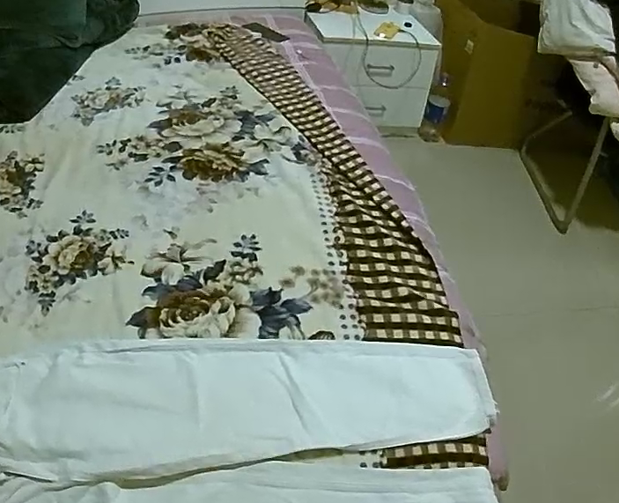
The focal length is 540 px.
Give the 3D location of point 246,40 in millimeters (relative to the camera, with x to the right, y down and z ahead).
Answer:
(-181, -713, 1707)

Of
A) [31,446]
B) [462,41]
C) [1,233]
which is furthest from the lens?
[462,41]

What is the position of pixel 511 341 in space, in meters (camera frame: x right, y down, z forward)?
(0.659, 0.261, 1.654)

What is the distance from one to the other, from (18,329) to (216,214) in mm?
439

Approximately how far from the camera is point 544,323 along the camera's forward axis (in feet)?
5.681

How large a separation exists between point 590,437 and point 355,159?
108.3 cm

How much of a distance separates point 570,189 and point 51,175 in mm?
2070

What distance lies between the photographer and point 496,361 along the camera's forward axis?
158.9 cm

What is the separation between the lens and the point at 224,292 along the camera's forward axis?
0.932m

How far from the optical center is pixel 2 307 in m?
0.858

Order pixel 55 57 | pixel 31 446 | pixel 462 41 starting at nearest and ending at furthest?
pixel 31 446
pixel 55 57
pixel 462 41

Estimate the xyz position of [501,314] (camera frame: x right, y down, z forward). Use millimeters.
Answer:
(646, 183, 1728)

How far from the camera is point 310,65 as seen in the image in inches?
64.04

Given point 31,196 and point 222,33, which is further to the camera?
point 222,33

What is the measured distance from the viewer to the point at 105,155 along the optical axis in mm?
1191

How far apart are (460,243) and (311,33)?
0.917 m

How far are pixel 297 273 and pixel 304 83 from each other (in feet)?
2.444

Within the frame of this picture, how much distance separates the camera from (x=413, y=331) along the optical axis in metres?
0.929

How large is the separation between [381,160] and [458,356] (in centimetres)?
55.8

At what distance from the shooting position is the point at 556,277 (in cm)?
190.1

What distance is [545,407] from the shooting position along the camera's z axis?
4.900 ft

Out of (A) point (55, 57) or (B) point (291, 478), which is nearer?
(B) point (291, 478)

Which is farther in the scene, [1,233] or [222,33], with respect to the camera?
[222,33]
